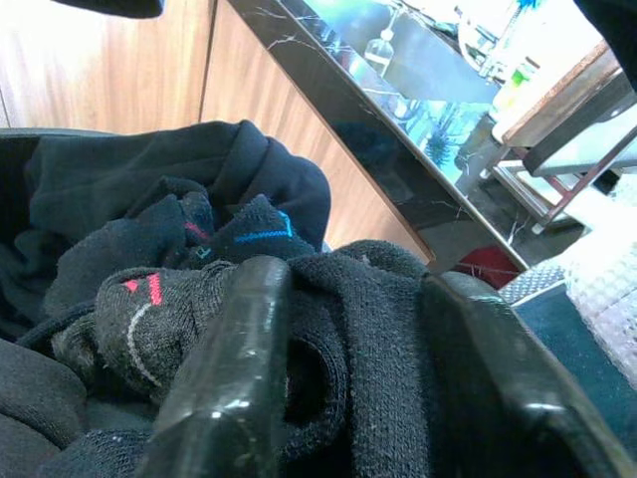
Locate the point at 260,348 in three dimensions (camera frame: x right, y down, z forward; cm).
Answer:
(-1.0, 1.7, 6.4)

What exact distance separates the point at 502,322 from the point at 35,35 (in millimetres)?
958

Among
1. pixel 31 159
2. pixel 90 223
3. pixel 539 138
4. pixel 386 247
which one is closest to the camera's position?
pixel 386 247

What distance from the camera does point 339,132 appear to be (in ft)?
2.139

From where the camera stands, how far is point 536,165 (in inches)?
17.54

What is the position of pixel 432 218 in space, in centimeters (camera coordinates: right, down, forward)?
(14.1, -2.8, 52.7)

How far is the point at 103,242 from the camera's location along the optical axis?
16.1 centimetres

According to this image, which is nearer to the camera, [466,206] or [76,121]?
[466,206]

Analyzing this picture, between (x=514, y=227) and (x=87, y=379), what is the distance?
1.568 ft

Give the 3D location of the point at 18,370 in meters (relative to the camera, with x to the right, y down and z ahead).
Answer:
(-0.086, 0.037, 0.113)

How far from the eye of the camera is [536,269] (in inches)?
15.96

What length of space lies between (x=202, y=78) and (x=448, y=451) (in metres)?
1.037

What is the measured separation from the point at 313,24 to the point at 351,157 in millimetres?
268

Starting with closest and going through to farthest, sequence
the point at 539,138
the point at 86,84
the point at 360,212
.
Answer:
the point at 539,138, the point at 360,212, the point at 86,84

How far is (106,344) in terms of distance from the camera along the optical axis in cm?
10.5

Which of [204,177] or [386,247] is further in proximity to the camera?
[204,177]

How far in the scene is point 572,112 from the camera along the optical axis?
1.496 ft

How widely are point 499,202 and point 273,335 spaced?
500 millimetres

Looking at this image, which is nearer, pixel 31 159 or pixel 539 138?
pixel 31 159

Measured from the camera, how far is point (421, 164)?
53.2 centimetres

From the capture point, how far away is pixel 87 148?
0.219 meters

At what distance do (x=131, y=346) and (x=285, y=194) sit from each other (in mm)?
116

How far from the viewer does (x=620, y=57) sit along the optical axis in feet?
0.495
